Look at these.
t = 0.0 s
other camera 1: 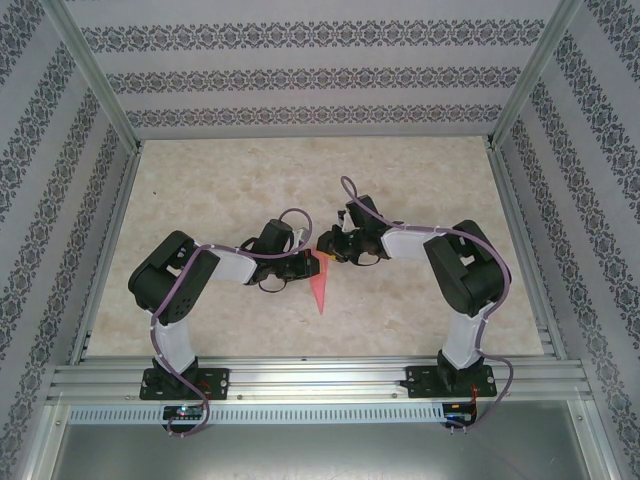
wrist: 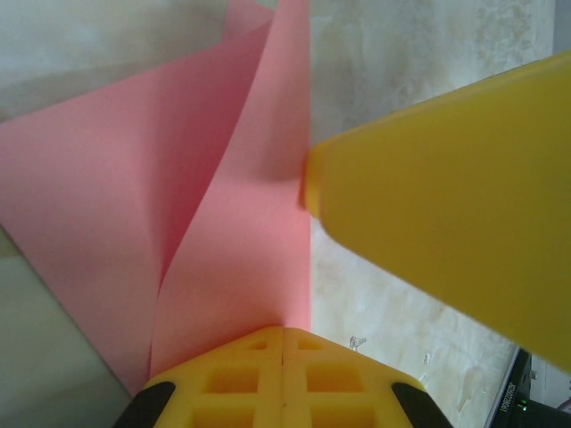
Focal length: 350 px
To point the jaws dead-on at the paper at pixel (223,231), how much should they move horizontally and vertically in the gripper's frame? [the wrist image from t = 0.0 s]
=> 14 mm left and 33 mm up
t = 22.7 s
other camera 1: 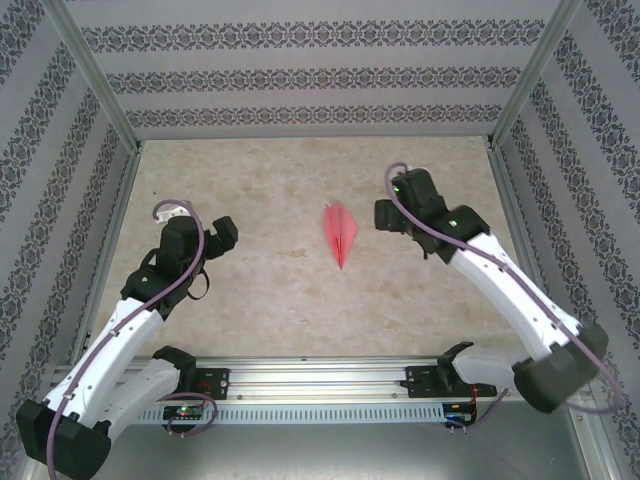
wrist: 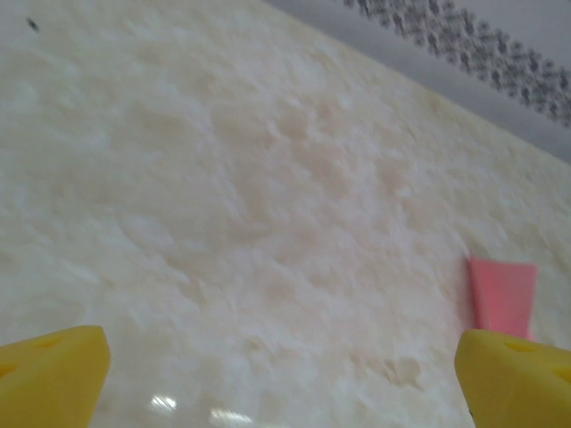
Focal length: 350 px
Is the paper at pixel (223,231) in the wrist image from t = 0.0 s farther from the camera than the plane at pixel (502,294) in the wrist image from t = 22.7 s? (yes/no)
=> no
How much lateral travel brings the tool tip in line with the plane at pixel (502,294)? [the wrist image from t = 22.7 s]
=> 240 mm right
